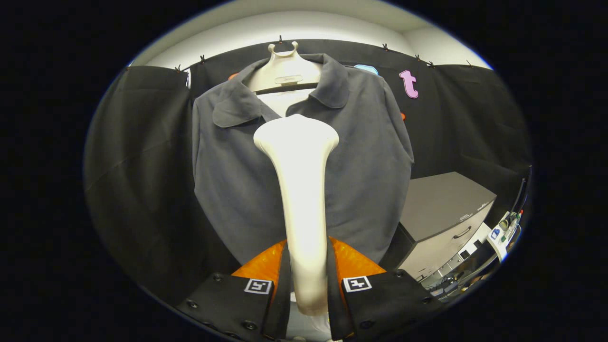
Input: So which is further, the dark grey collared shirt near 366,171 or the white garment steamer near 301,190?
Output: The dark grey collared shirt
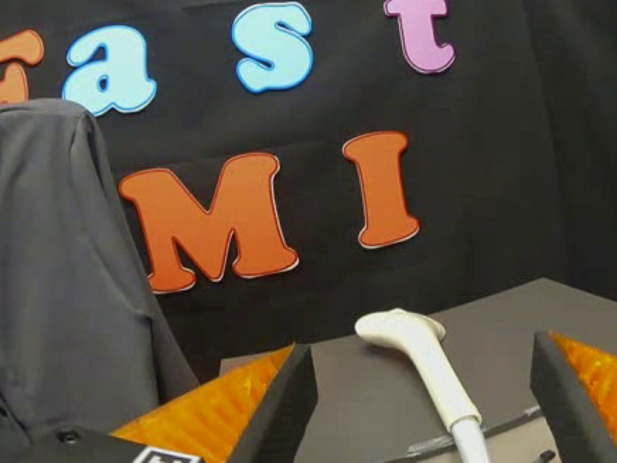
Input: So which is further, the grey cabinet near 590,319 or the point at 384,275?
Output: The point at 384,275
